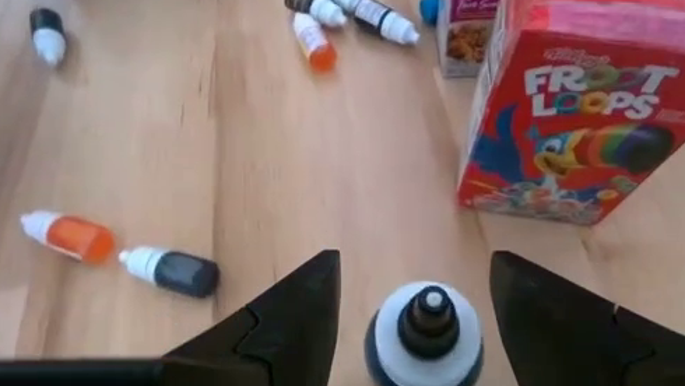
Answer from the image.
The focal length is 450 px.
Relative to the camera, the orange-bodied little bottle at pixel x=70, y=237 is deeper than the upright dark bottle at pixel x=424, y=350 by 12.5 centimeters.
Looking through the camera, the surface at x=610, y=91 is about 13.7 centimeters away.
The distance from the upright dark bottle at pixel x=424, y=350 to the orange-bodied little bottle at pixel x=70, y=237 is 19.7 centimeters.
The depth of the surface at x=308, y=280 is 8.7 centimeters.
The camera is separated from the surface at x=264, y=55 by 30.5 centimeters.
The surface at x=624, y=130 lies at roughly 15.1 centimeters from the camera.
